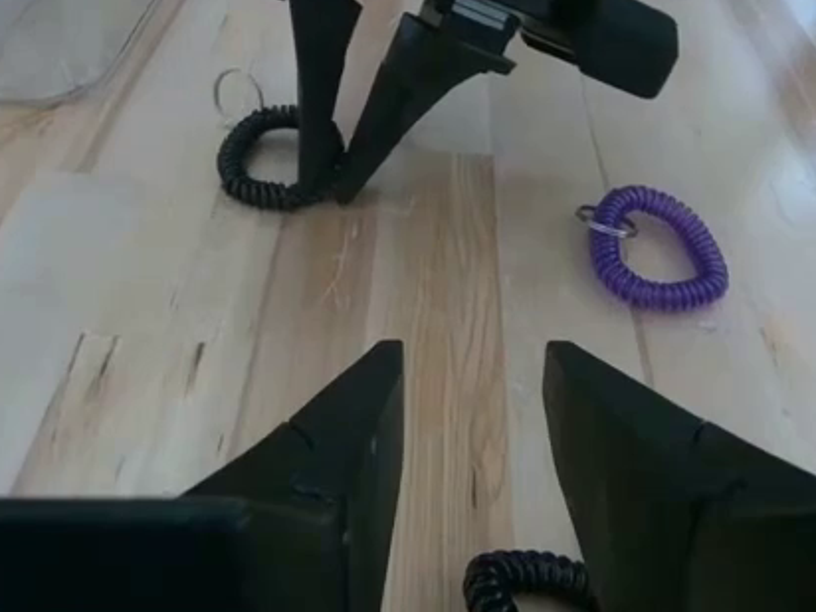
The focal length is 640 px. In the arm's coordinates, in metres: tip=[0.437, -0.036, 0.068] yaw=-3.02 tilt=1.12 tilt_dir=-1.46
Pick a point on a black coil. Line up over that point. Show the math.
Black coil: pixel (506, 573)
Spot straight below the gripper: (455, 541)
Gap right in the image ≈ 0.012 m
Gap up in the image ≈ -0.011 m
Image right, in the arm's axes = (cos(yaw), sin(yaw)) = (cos(-3.02), sin(-3.02)) = (-0.993, -0.121)
Image up, in the arm's axes = (-sin(yaw), cos(yaw)) = (0.121, -0.993)
Move = gap right × image right + gap up × image up = 0.012 × (-0.993, -0.121) + (-0.011) × (0.121, -0.993) = (-0.013, 0.009) m
New position = tip + move = (0.437, -0.036) + (-0.013, 0.009) = (0.424, -0.027) m
Distance to move = √((-0.013)² + 0.009²) = 0.016 m
Lined up before the move (within 0.02 m)? 0.016 < 0.02, so yes
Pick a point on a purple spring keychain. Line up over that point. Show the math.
Purple spring keychain: pixel (682, 296)
Spot straight below the gripper: (455, 541)
Gap right in the image ≈ 0.078 m
Gap up in the image ≈ 0.077 m
Image right, in the arm's axes = (cos(yaw), sin(yaw)) = (cos(-3.02), sin(-3.02)) = (-0.993, -0.121)
Image up, in the arm's axes = (-sin(yaw), cos(yaw)) = (0.121, -0.993)
Move = gap right × image right + gap up × image up = 0.078 × (-0.993, -0.121) + 0.077 × (0.121, -0.993) = (-0.068, -0.086) m
New position = tip + move = (0.437, -0.036) + (-0.068, -0.086) = (0.369, -0.122) m
Distance to move = √((-0.068)² + (-0.086)²) = 0.110 m
Lined up before the move (within 0.02 m)? 0.110 ≥ 0.02, so no
